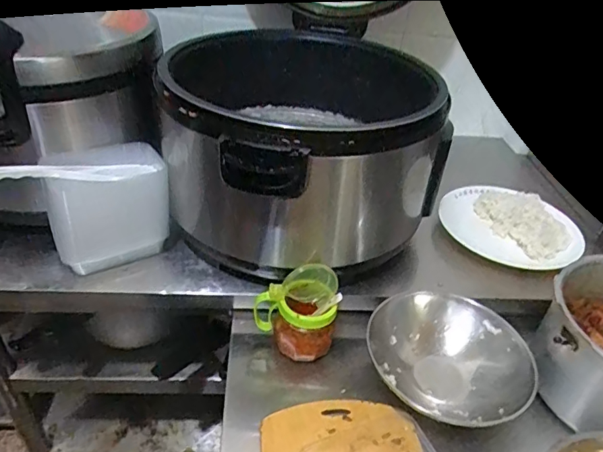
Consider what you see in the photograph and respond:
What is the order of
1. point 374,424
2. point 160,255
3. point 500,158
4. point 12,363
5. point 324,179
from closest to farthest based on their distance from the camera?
point 374,424 < point 324,179 < point 160,255 < point 12,363 < point 500,158

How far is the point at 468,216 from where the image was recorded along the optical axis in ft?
2.847

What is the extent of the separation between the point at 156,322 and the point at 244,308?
0.188 m

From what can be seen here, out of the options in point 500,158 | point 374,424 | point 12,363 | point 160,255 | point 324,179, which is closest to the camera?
point 374,424

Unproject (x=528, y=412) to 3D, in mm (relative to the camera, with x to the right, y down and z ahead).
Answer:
(294, 241, 626)

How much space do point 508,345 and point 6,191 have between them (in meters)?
0.672

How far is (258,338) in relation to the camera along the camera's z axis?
0.711 m

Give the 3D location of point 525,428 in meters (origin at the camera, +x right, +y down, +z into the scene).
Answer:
(0.286, 0.259, 0.619)

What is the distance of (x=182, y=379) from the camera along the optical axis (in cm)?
90.5

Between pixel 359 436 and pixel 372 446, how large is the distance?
0.018 m

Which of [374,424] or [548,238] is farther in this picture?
[548,238]

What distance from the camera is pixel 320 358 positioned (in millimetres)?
735

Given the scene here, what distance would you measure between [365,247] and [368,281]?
0.167ft

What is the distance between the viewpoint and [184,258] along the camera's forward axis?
0.704 m

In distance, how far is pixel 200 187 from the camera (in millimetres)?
657

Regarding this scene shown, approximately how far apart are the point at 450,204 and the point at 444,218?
0.121 ft

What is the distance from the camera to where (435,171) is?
71.5 centimetres

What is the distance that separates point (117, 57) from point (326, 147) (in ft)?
1.039

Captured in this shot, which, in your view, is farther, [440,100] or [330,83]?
[330,83]

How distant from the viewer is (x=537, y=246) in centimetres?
79.4

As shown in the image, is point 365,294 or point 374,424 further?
point 365,294

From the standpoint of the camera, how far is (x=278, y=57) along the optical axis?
0.895 meters

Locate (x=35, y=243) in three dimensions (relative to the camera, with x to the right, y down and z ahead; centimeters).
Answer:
(-42.3, 2.7, 76.8)
